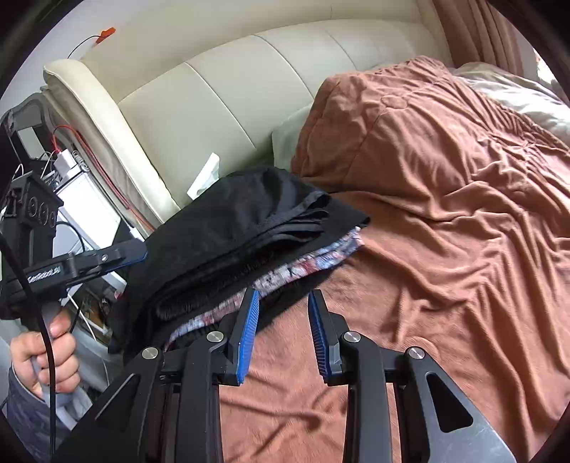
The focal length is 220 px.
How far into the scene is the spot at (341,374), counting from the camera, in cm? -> 6.6 cm
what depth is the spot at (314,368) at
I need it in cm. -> 24.9 cm
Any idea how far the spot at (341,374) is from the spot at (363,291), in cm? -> 25.5 cm
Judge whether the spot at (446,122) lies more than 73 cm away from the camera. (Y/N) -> N
